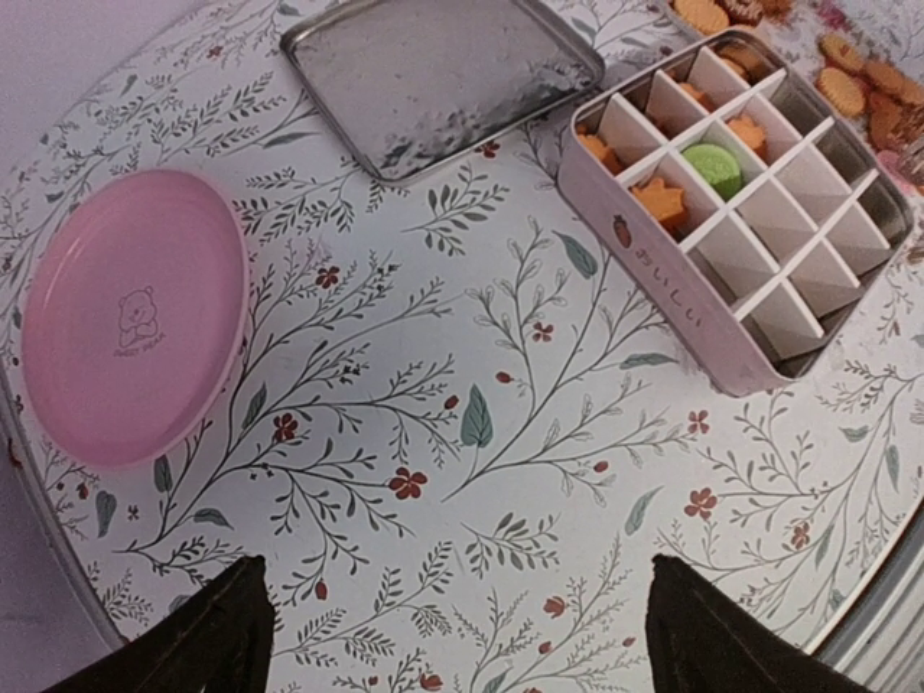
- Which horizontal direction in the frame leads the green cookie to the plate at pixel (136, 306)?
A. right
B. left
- B
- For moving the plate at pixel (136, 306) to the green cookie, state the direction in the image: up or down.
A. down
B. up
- B
